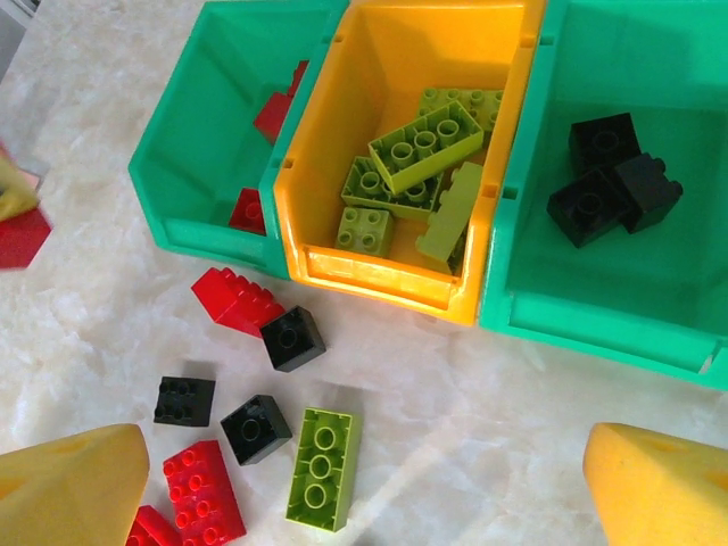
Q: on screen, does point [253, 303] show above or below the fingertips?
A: Above
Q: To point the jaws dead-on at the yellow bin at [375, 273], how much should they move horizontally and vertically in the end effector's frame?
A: 0.007 m to the right / 0.039 m down
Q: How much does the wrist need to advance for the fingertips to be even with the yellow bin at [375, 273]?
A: Around 0.167 m
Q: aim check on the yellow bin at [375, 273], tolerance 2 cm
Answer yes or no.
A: No
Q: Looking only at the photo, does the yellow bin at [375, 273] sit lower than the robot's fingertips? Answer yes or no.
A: No
